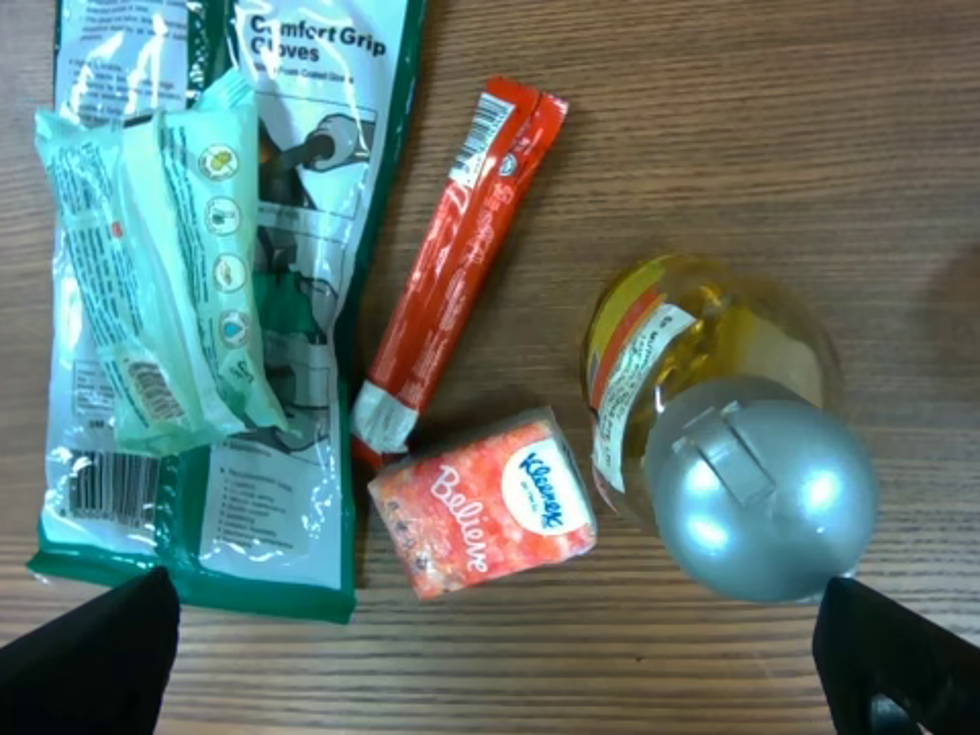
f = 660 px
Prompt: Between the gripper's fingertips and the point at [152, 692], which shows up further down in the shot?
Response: The point at [152, 692].

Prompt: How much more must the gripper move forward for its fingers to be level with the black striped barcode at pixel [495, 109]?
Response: 18.0 centimeters.

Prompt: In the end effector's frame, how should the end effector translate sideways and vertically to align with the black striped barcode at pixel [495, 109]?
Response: 0.1 centimeters to the left, then 5.7 centimeters up.

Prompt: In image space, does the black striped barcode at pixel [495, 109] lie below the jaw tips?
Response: No.

